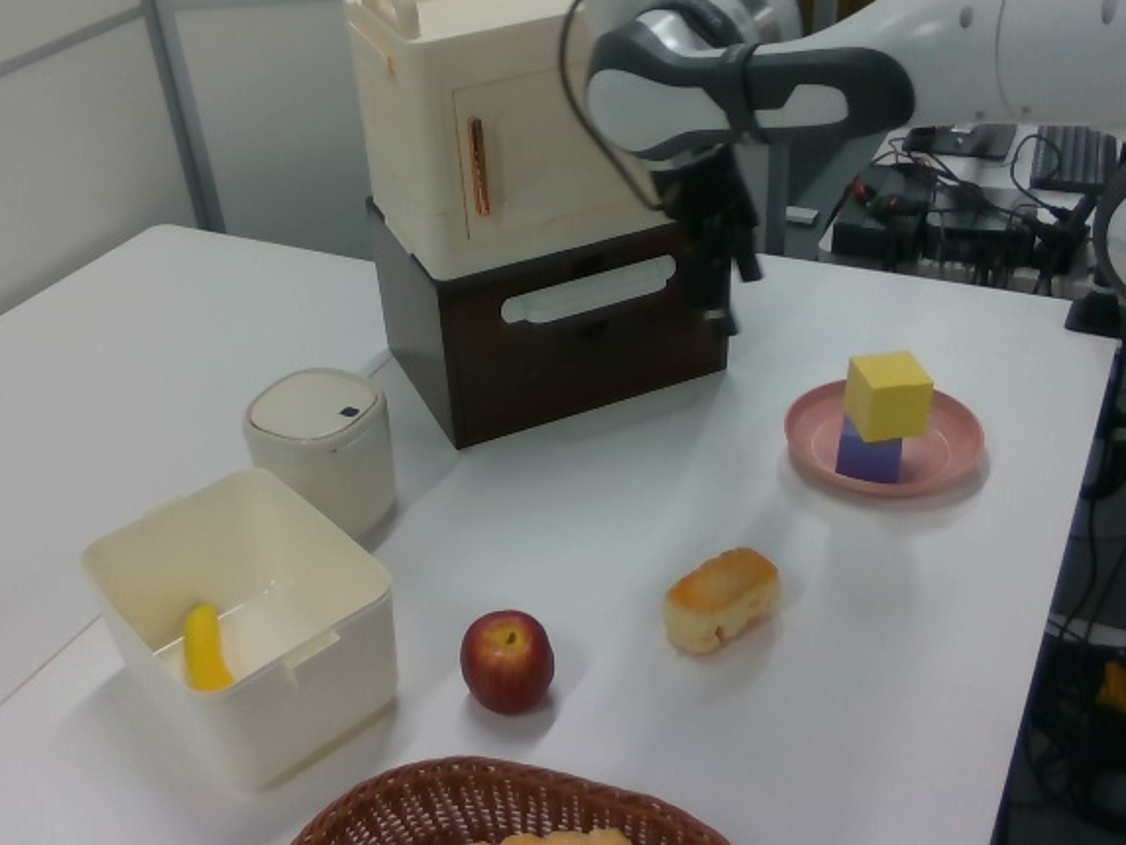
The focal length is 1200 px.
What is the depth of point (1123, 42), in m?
0.64
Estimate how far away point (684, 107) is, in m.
0.83
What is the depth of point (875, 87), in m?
0.73
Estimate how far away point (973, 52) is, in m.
0.70
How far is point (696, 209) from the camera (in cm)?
103.2
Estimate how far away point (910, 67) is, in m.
0.73
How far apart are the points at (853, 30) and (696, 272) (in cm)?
31.9
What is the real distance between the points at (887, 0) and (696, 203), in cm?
30.8
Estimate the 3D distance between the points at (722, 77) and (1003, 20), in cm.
18.1
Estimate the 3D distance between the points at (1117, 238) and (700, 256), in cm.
42.6
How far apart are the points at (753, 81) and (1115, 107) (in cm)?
21.6
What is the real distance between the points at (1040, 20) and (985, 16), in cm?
3.5
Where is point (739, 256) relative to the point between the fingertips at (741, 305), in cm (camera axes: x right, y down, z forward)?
0.2, -4.8, 2.1
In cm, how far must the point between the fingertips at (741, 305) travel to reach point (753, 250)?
5.5
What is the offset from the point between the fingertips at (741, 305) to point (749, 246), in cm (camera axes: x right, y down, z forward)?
1.0, -5.6, 1.1
